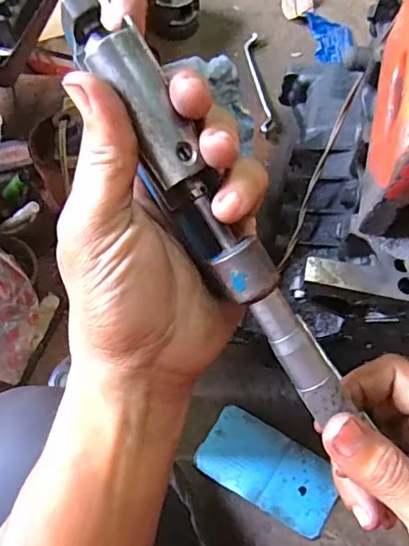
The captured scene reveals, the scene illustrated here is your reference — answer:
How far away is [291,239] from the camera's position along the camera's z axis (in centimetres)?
68.2

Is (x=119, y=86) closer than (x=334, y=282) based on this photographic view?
Yes

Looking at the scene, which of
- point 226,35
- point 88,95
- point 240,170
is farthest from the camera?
point 226,35

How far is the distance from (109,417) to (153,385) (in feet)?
0.074

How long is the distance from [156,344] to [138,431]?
0.042 meters

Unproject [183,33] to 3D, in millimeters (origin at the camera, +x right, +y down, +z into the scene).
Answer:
(-37, -434, 969)

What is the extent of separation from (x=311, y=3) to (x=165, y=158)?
971mm

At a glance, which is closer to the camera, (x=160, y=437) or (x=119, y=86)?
(x=119, y=86)

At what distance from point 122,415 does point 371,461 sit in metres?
0.103

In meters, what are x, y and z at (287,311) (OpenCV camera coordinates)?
(0.034, 0.016, 0.213)

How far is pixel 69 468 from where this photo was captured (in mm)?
219

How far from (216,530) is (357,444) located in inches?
21.37

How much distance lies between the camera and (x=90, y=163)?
0.200m

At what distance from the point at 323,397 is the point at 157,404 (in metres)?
0.071

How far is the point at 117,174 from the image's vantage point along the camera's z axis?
19.3 cm

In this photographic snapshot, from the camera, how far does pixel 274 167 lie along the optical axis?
0.865 m

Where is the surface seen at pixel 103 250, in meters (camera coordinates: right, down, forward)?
(-0.037, -0.008, 0.194)

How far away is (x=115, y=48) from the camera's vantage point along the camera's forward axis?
0.194m

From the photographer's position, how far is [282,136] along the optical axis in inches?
35.79

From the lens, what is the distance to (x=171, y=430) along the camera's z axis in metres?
0.235

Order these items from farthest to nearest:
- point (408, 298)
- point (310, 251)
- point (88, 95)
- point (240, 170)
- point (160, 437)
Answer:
1. point (310, 251)
2. point (408, 298)
3. point (160, 437)
4. point (240, 170)
5. point (88, 95)

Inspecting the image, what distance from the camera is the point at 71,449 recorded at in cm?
22.1
